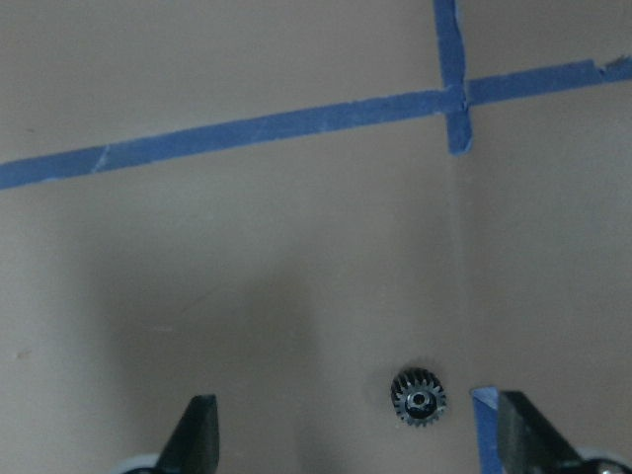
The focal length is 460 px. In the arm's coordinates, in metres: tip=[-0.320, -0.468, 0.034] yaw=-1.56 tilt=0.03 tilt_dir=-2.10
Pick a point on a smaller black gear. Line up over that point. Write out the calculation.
Smaller black gear: pixel (418, 395)
Where the gripper would land: (346, 362)
Gap right in the image ≈ 0.030 m
Gap up in the image ≈ -0.014 m
Image right, in the arm's axes = (cos(yaw), sin(yaw)) = (cos(-1.56), sin(-1.56)) = (0.011, -1.000)
Image up, in the arm's axes = (-sin(yaw), cos(yaw)) = (1.000, 0.011)
Move = gap right × image right + gap up × image up = 0.030 × (0.011, -1.000) + (-0.014) × (1.000, 0.011) = (-0.014, -0.030) m
Goal = tip + move = (-0.320, -0.468) + (-0.014, -0.030) = (-0.334, -0.498) m
Length of the move = √((-0.014)² + (-0.030)²) = 0.033 m
Lined up to begin with (within 0.02 m)? 0.033 ≥ 0.02, so no
